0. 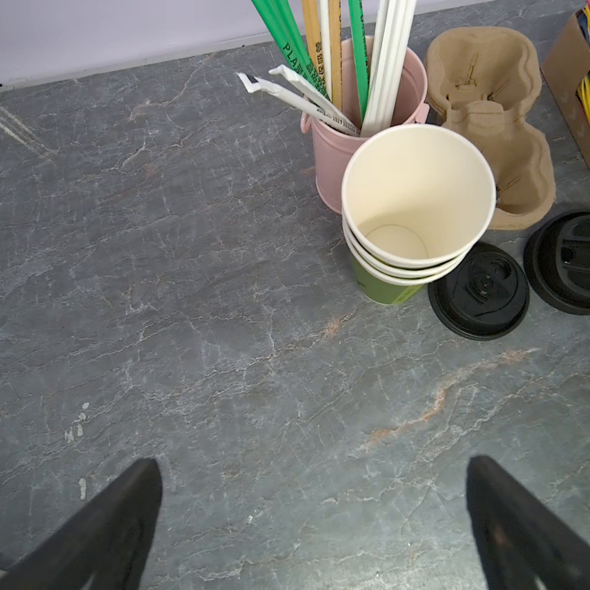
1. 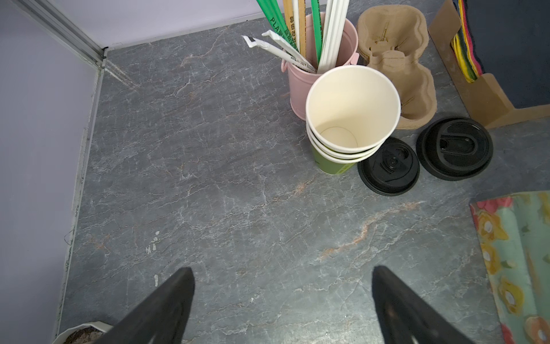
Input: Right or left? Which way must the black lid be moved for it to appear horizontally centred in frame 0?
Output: left
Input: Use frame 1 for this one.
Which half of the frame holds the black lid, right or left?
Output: right
